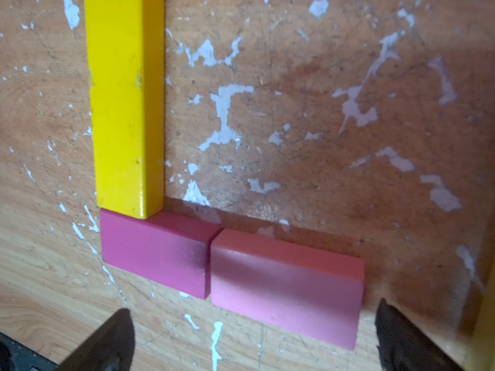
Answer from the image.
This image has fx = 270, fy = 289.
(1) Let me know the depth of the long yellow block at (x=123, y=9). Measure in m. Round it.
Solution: The camera is 0.11 m from the long yellow block at (x=123, y=9).
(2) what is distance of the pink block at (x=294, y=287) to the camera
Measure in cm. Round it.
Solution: The depth is 10 cm.
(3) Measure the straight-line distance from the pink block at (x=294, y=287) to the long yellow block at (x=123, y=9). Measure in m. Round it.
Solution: Around 0.12 m, point to point.
